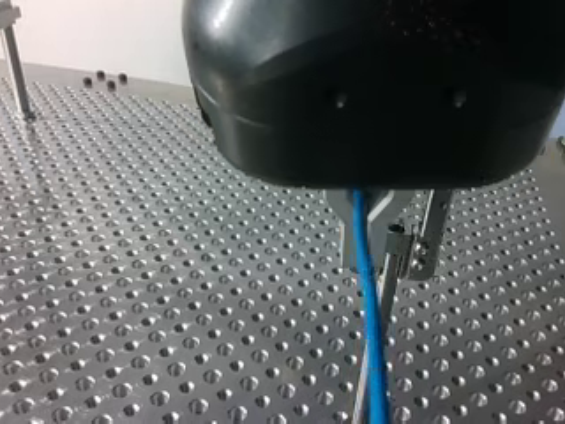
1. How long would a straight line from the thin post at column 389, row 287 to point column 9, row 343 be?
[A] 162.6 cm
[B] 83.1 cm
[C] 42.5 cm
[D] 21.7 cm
D
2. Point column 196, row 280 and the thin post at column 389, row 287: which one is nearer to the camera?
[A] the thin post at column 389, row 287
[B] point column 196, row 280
A
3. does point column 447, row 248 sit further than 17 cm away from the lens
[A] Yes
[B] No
A
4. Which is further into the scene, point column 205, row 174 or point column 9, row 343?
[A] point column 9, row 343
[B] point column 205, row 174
B
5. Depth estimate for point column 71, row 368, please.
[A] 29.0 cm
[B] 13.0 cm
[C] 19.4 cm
A
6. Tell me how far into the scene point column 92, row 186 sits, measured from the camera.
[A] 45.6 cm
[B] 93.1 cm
A
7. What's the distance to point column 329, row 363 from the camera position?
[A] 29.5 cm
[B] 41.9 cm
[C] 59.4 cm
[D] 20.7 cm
A
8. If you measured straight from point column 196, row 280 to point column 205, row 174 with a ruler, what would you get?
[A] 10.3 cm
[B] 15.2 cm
B
